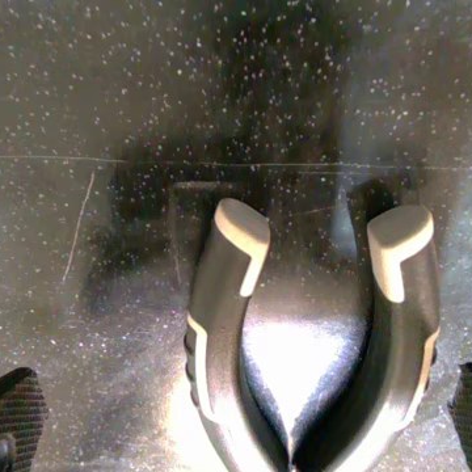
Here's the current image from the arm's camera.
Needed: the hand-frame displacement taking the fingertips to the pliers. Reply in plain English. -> 3.1 centimeters right, 1.1 centimeters down and 0.4 centimeters forward from the fingertips.
